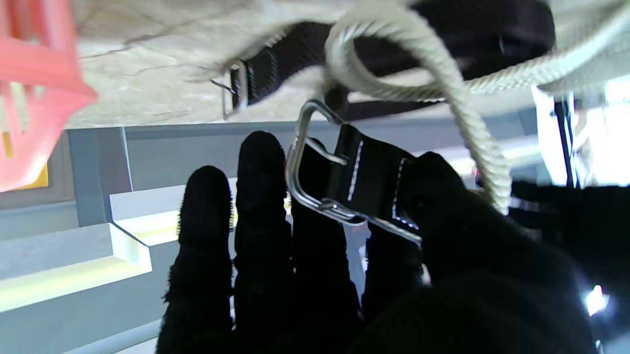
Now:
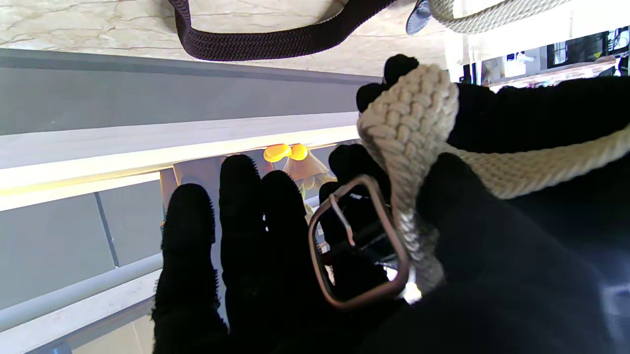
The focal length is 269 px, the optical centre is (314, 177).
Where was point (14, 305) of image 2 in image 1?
hidden
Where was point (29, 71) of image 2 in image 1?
[218, 138]
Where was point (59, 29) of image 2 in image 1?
[246, 112]
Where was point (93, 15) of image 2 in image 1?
[272, 103]
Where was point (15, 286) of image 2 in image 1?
hidden
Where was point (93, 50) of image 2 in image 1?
[255, 121]
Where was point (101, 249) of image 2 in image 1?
hidden
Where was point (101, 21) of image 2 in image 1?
[274, 105]
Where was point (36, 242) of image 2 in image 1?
hidden
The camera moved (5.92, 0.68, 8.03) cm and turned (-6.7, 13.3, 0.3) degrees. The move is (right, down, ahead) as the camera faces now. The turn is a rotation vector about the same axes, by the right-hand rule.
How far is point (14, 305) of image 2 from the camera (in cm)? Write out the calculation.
Match in image 1: hidden, so can't triangulate
Depth by eye ≈ 23.7 cm
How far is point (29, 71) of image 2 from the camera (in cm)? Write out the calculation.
Match in image 1: (218, 138)
Lens distortion: too large to triangulate
Depth by eye ≈ 26.6 cm
